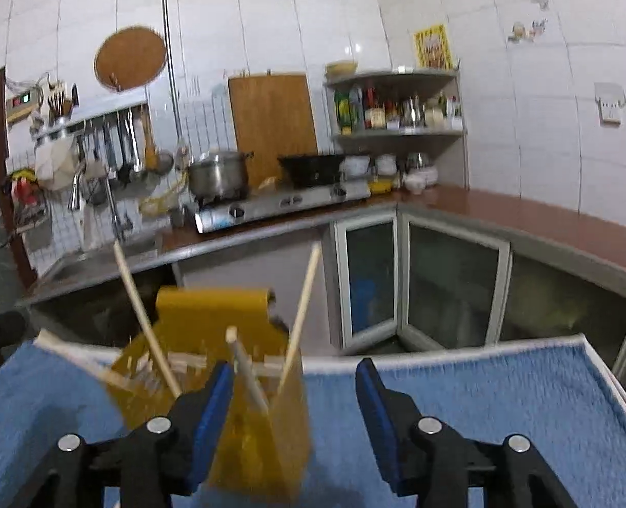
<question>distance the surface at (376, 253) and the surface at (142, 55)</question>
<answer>145.4 cm</answer>
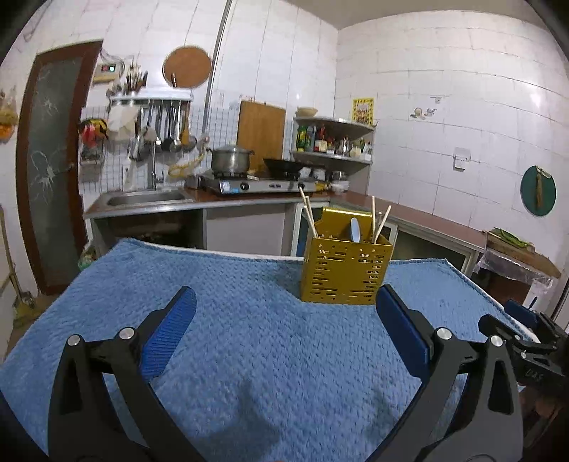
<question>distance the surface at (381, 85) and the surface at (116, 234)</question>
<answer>231.1 cm</answer>
